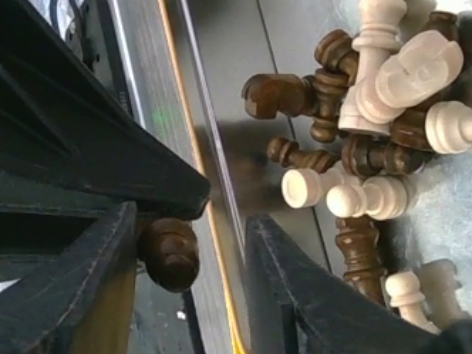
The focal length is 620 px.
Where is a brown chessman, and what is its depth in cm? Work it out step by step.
Location: (283, 151)
Opposite edges: (268, 147), (329, 167)
Size in pixels = √((329 - 268)² + (167 - 147)²) = 64 px
Physical size ≈ 2.6 cm
Distance from the camera = focal length · physical size / size in pixels = 620 · 2.6 / 64 = 25.2 cm
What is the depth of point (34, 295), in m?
0.090
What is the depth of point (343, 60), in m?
0.222
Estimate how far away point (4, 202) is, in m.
0.138
